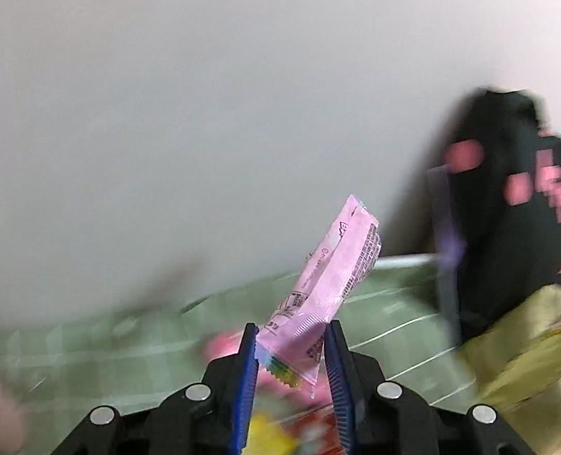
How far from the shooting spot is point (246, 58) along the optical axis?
0.641 feet

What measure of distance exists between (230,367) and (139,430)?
36 mm

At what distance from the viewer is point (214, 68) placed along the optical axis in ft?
0.625

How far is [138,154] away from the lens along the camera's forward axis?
7.95 inches

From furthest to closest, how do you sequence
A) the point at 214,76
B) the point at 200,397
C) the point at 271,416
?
the point at 271,416 > the point at 214,76 > the point at 200,397

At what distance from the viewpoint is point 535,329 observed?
0.271 metres

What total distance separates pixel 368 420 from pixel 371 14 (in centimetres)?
26.8

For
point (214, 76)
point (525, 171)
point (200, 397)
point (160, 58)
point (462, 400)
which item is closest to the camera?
point (200, 397)

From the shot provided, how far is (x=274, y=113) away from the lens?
23.1cm

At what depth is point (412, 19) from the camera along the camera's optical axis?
221 mm

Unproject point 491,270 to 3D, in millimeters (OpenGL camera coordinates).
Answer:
(257, -47, -321)

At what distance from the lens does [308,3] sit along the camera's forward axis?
0.186 meters

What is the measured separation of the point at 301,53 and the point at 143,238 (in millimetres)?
188

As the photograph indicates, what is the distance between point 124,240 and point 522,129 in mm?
475

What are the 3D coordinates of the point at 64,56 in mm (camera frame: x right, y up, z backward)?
(-131, 108, -138)

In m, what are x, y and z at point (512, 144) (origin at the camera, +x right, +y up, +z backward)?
(0.279, 0.109, -0.299)

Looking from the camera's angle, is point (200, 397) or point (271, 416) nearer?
point (200, 397)

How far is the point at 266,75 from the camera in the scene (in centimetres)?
20.9

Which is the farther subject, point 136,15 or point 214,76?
point 214,76

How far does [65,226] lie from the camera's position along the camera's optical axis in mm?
200

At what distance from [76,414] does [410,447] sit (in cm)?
26.4

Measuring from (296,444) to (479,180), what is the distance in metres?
0.323

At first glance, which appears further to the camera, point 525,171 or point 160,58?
point 525,171
